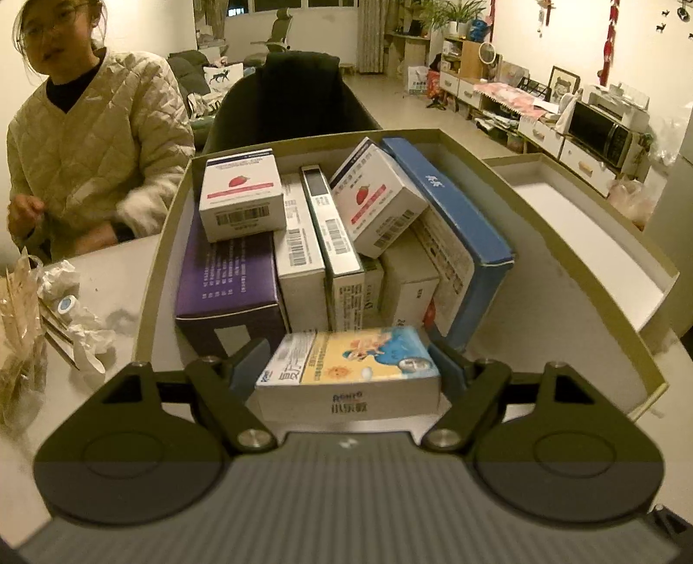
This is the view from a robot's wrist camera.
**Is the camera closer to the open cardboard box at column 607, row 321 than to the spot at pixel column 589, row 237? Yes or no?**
Yes

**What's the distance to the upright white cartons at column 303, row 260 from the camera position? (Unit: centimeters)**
20.1 cm

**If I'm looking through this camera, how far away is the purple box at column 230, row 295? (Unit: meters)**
0.182 m

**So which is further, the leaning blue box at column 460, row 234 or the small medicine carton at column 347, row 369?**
The leaning blue box

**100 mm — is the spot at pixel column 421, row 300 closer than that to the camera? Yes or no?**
No

